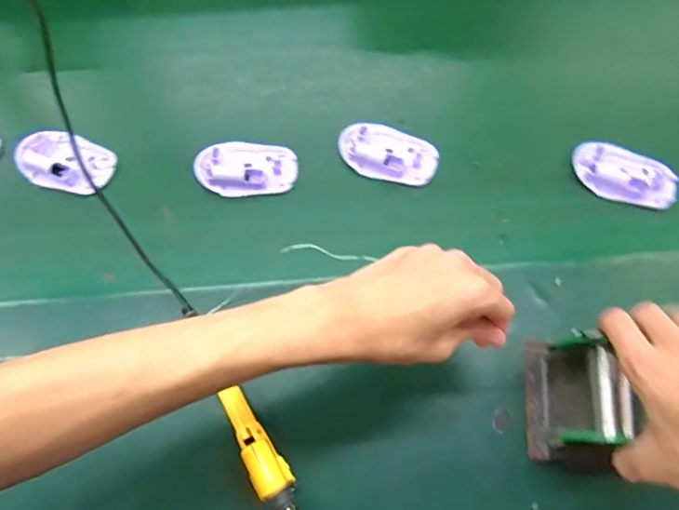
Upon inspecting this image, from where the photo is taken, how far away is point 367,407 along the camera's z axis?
1.436 ft

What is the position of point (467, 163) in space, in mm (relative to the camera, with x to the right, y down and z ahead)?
(128, -92, 523)

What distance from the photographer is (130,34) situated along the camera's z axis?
0.595 m

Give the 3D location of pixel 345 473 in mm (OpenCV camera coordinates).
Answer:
(5, 173, 415)

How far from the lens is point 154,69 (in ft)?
1.891

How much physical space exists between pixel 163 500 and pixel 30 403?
0.631 feet

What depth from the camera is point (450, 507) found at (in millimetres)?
405

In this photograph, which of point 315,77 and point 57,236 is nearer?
point 57,236

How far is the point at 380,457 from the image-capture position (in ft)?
1.386

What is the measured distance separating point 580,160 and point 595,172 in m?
0.019

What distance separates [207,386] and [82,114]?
0.394 meters

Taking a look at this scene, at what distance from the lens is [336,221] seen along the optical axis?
0.506 m

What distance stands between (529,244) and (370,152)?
177 millimetres

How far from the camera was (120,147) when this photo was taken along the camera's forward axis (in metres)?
0.541

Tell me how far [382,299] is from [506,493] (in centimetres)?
20.6

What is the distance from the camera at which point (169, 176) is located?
526 millimetres

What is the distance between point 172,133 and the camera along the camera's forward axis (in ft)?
1.811

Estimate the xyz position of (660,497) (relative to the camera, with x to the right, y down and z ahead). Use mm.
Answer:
(247, 186, 402)

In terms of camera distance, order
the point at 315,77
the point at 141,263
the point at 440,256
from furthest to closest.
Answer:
the point at 315,77 > the point at 141,263 > the point at 440,256

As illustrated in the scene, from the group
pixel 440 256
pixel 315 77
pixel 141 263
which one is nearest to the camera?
pixel 440 256

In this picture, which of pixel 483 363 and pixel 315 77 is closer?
pixel 483 363

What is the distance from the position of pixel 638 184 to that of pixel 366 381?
317 millimetres

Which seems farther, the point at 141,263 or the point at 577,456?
the point at 141,263
